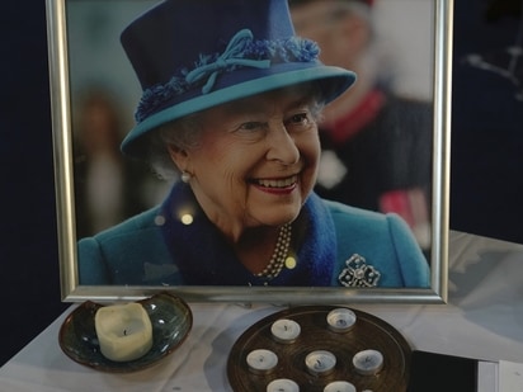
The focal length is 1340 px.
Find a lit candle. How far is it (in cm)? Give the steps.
Position in the image: (123, 331)
Opposite edges: (104, 306), (141, 355)
Size in the image = sqrt((141 - 104)**2 + (355 - 306)**2) = 61 px
True size ~ 7.6 cm
Depth = focal length * true size / size in the image = 1340 * 7.6 / 61 = 167.0 cm
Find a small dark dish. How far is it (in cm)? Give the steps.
Position in the image: (163, 334)
Opposite edges: (61, 345), (192, 321)
Size in the image = sqrt((192 - 61)**2 + (345 - 321)**2) = 133 px
True size ~ 16.8 cm
Depth = focal length * true size / size in the image = 1340 * 16.8 / 133 = 169.3 cm
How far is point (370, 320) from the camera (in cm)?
171.8
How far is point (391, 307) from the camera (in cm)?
177.6
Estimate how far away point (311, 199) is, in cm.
176.0
